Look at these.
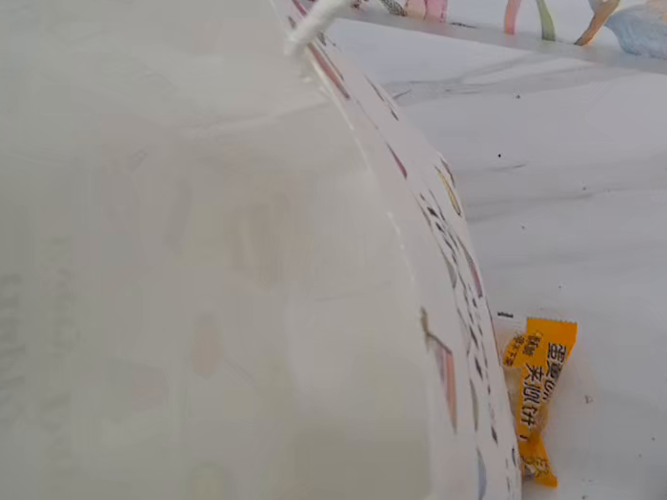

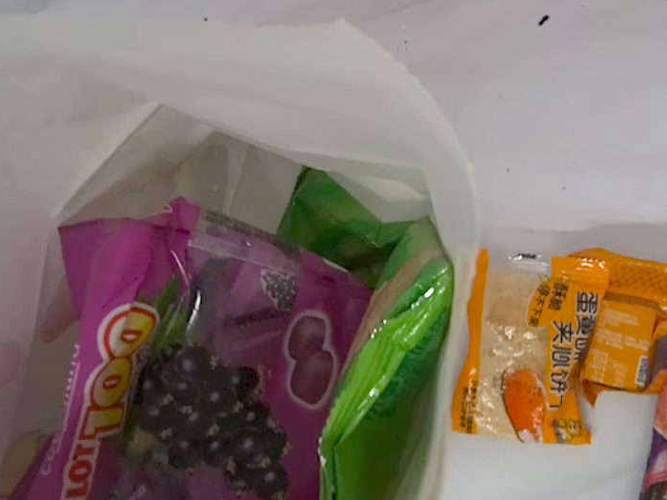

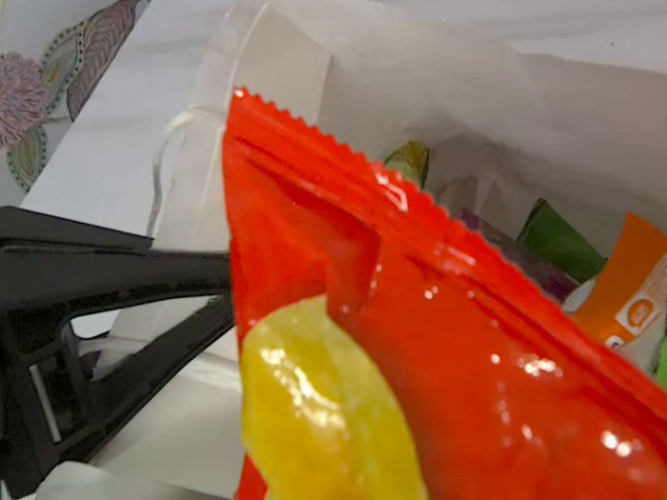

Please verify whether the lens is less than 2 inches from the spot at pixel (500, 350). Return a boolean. False
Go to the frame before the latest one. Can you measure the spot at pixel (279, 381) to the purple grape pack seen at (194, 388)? Approx. 1.2 inches.
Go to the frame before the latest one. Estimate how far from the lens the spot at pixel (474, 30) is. Approx. 15.9 inches.
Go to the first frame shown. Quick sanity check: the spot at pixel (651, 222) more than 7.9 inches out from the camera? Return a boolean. True
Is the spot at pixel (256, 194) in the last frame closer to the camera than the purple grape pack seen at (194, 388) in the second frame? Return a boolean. True
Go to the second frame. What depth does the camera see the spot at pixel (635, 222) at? Approx. 13.8 inches.
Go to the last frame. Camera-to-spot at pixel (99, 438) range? Approx. 8.2 inches.
